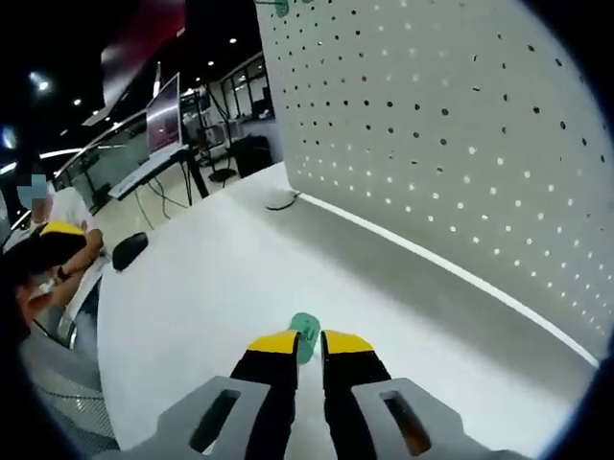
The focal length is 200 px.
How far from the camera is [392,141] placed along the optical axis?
163 millimetres

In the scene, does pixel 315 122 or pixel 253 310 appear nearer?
pixel 253 310

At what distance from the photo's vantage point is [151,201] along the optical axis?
9.764 feet

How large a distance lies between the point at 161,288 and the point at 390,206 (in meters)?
0.306

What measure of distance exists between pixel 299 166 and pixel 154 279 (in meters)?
0.279

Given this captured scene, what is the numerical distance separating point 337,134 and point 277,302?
19.1 cm

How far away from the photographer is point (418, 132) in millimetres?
138

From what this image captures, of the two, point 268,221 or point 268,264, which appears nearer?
point 268,264

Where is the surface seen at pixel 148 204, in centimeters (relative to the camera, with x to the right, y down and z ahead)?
(-307.2, -62.1, 290.0)

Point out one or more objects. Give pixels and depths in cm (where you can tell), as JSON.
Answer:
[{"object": "person", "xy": [91, 251]}, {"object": "dark mouse", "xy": [129, 251]}, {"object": "pegboard", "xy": [460, 144], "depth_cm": 11.4}]

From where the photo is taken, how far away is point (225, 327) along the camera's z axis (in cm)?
16.8

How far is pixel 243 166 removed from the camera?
8.014 feet

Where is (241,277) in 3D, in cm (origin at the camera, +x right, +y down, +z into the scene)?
(-7.8, 4.5, 21.7)

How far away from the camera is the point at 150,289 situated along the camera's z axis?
214mm

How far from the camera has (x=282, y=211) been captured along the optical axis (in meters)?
0.312

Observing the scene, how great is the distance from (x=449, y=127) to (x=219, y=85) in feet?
21.215

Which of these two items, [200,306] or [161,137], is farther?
[161,137]

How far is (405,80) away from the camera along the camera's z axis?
0.115 m
